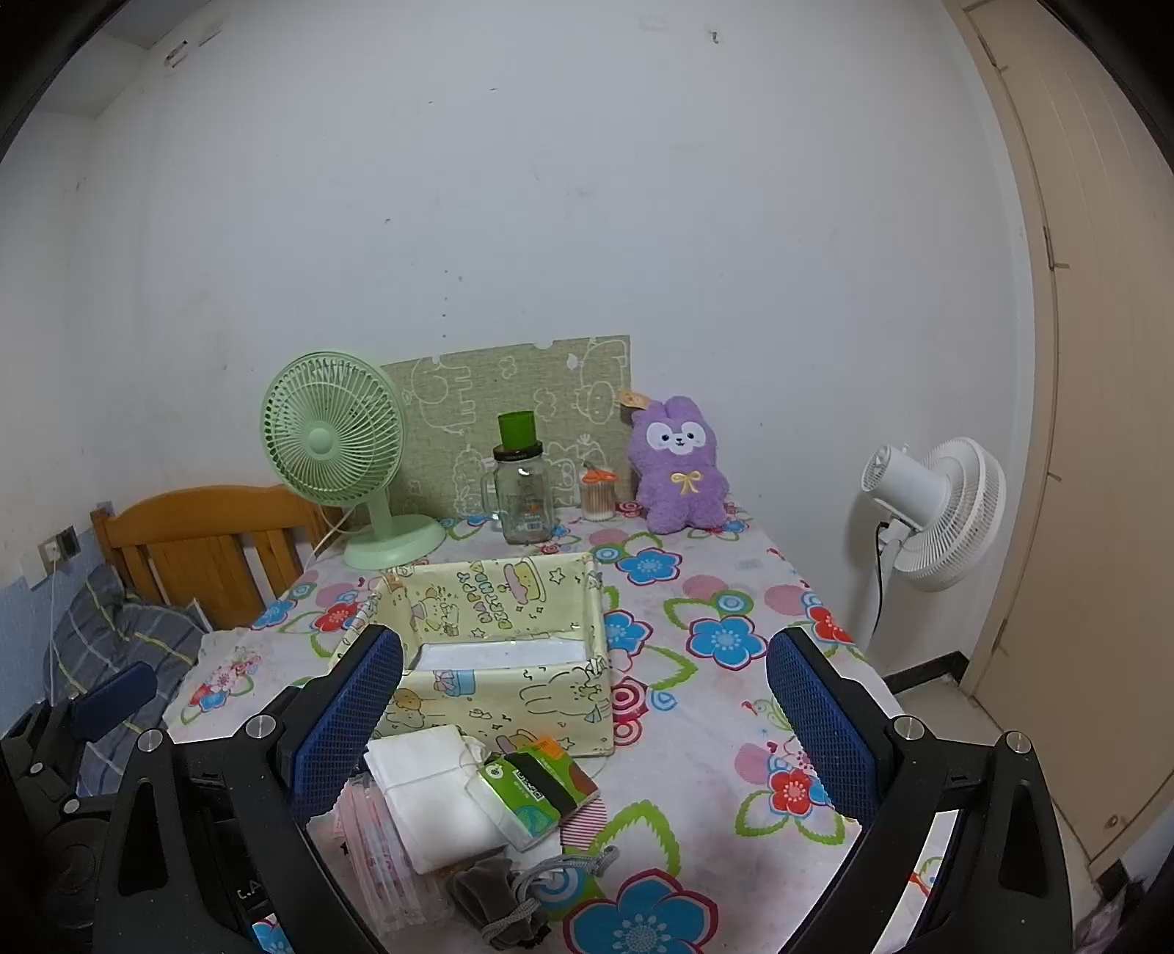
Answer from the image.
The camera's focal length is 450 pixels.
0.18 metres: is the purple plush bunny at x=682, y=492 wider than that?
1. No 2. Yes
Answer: 1. No
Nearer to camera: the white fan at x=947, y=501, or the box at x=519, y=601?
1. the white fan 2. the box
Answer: 2. the box
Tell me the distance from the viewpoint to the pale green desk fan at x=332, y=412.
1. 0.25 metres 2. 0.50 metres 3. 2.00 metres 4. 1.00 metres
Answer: 2. 0.50 metres
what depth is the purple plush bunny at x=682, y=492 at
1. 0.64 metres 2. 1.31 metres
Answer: 1. 0.64 metres
